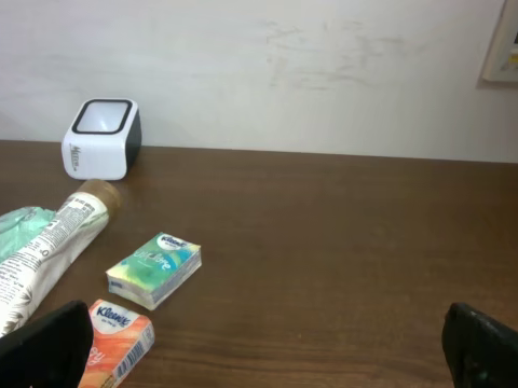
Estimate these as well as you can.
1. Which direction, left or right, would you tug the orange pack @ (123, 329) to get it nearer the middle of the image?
Right
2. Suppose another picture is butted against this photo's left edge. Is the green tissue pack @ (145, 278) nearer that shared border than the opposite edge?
Yes
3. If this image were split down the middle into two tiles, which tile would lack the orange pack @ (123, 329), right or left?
Right
